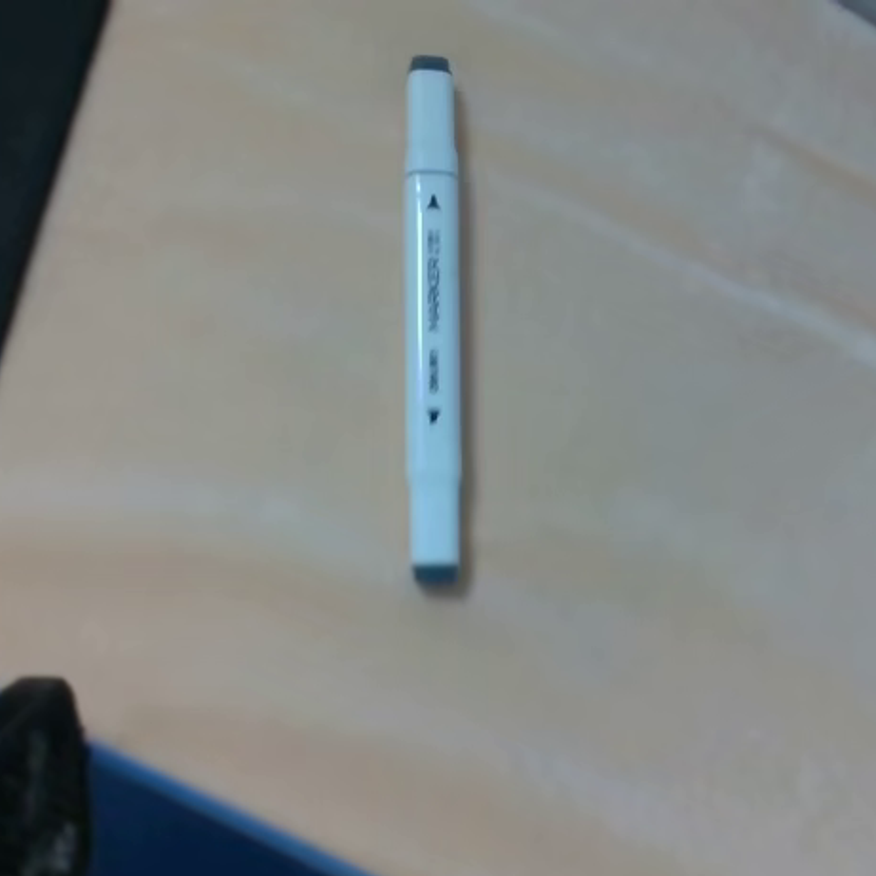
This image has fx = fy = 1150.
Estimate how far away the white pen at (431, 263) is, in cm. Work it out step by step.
Physical size ≈ 15.2 cm
Endpoints: (429, 57), (436, 586)
Size in pixels = √((436 − 429)² + (586 − 57)²) = 529 px
Distance = focal length × physical size / size in pixels = 1150 × 15.2 / 529 = 33.0 cm
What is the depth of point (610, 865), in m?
0.311
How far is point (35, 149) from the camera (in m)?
0.324
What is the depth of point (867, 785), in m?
0.323
